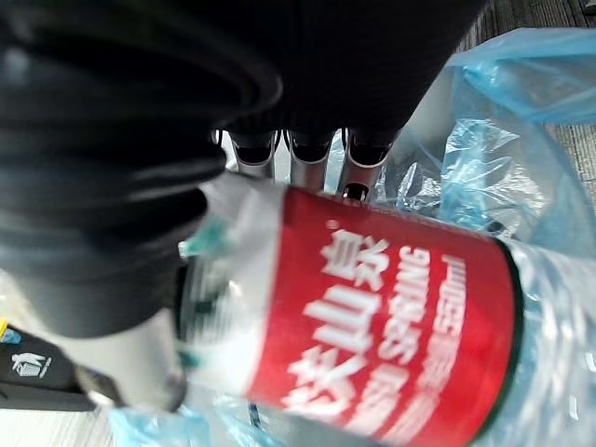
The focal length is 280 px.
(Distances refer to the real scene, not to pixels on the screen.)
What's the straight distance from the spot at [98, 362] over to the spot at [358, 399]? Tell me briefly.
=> Approximately 0.068 meters.
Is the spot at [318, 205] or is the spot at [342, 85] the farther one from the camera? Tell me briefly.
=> The spot at [318, 205] is the farther one.
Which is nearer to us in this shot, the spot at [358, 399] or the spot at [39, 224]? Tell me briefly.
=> It's the spot at [39, 224].
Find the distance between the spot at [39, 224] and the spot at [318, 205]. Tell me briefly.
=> Straight line: 0.070 meters.
